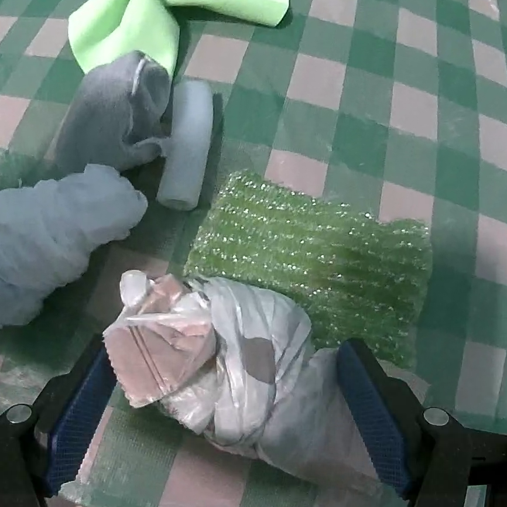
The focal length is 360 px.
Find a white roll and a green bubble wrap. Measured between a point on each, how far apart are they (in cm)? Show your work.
White roll: at (188, 143), depth ≈ 16.3 cm
Green bubble wrap: at (318, 252), depth ≈ 14.8 cm
Gap across the image ≈ 7.6 cm
Depth gap = 16.3 - 14.8 = 1.5 cm
Straight-line distance = √(gap across the image² + depth gap²) = √(7.6² + 1.5²) = 7.7 cm
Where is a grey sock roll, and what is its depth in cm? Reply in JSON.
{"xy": [113, 116], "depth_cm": 14.0}
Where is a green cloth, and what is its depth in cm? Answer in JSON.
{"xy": [178, 0], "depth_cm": 17.6}
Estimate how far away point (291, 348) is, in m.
0.108
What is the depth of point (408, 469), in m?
0.060
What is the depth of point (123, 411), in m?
0.133
